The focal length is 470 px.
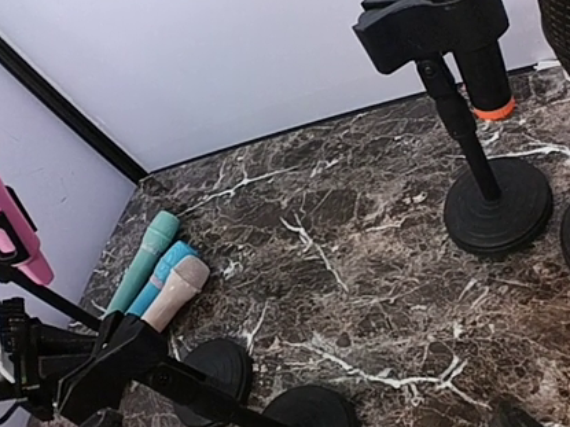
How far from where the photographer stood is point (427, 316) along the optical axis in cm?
40.5

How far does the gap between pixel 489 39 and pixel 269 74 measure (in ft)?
1.501

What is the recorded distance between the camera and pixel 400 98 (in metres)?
0.645

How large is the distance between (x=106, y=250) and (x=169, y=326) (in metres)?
0.336

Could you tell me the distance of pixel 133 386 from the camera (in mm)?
590

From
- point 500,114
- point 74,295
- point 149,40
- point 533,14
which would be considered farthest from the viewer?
point 74,295

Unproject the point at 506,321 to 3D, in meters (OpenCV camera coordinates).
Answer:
(0.183, 0.091, 0.355)

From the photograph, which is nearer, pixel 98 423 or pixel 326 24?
pixel 98 423

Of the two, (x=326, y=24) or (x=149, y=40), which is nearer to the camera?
(x=326, y=24)

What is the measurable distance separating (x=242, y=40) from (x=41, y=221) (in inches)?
21.02

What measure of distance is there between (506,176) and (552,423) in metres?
0.236

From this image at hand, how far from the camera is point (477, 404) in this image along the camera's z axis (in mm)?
329

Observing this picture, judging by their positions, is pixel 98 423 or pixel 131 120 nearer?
pixel 98 423

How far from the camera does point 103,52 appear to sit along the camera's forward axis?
2.449 ft

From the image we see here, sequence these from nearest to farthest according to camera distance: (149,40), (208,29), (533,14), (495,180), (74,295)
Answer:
1. (495,180)
2. (533,14)
3. (208,29)
4. (149,40)
5. (74,295)

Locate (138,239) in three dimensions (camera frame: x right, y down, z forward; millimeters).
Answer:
(-266, 48, 824)

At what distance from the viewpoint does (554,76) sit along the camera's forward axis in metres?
0.468

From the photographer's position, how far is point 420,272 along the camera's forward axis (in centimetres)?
43.7

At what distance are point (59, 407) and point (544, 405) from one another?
329mm

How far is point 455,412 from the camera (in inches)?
13.21

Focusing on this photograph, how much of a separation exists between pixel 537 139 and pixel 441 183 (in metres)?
0.115

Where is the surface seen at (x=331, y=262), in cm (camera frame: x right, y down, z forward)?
(5.1, 5.4, 51.5)

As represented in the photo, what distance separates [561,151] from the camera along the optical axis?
411 millimetres
